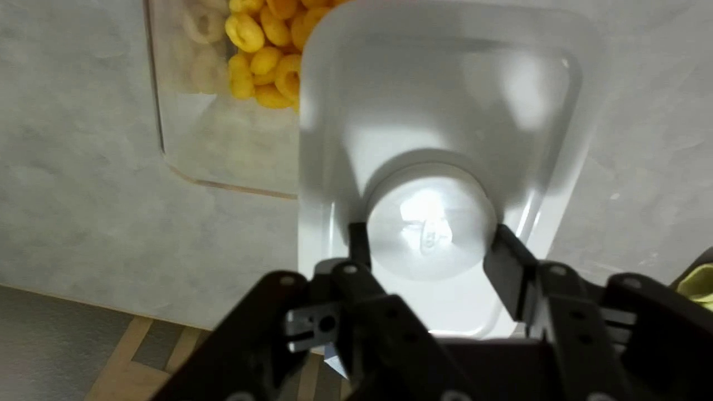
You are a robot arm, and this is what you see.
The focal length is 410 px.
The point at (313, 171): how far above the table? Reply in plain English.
Relative to the table, the height of the point at (313, 171) is 0.23 m.
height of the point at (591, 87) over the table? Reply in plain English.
Measured up from the table, the point at (591, 87) is at 0.22 m.
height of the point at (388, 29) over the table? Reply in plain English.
Measured up from the table, the point at (388, 29) is at 0.22 m.
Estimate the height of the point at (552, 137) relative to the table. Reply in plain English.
Relative to the table, the height of the point at (552, 137) is 0.22 m.
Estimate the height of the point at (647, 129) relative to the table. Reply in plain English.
The point at (647, 129) is 0.00 m above the table.
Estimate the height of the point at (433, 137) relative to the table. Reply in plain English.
Relative to the table, the height of the point at (433, 137) is 0.22 m.
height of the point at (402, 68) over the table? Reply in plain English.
The point at (402, 68) is 0.22 m above the table.
